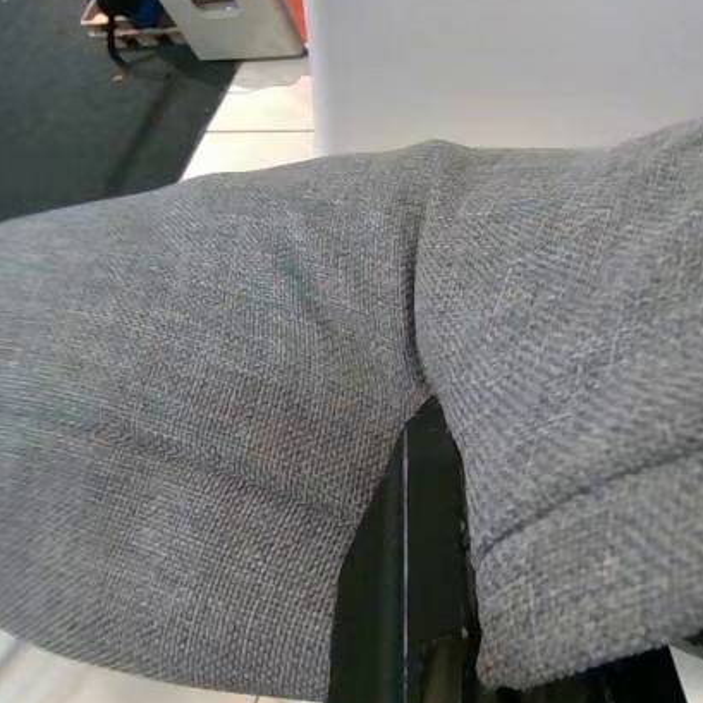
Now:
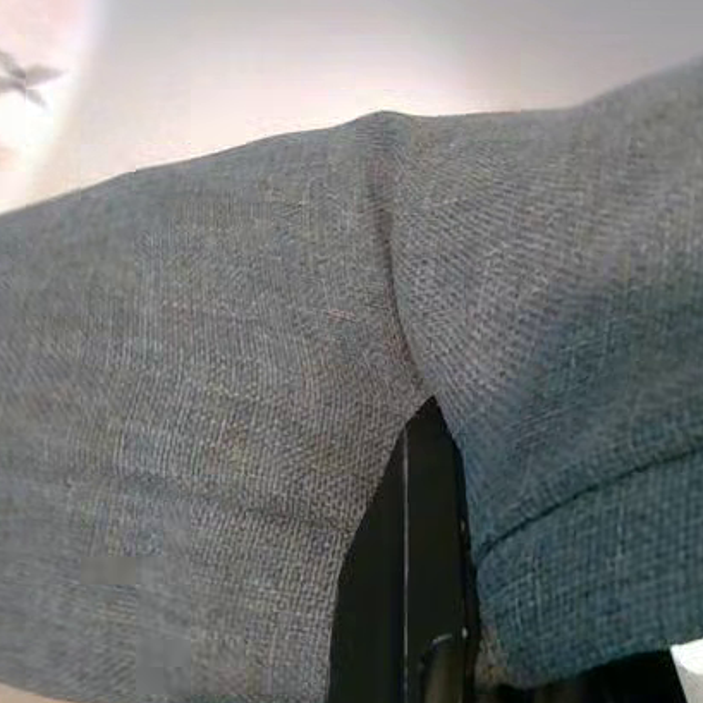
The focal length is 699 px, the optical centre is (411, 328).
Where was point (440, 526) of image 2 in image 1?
on the gripper
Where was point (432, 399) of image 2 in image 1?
on the gripper
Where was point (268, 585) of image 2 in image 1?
moved
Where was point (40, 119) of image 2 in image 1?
hidden
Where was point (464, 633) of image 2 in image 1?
on the gripper
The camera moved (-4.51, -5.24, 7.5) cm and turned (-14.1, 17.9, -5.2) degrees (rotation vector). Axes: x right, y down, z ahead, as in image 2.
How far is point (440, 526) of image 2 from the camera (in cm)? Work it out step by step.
Match in image 1: it moves with the camera, so can't triangulate
Depth ≈ 7.4 cm
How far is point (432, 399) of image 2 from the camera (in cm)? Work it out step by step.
Match in image 1: it moves with the camera, so can't triangulate
Depth ≈ 9.7 cm
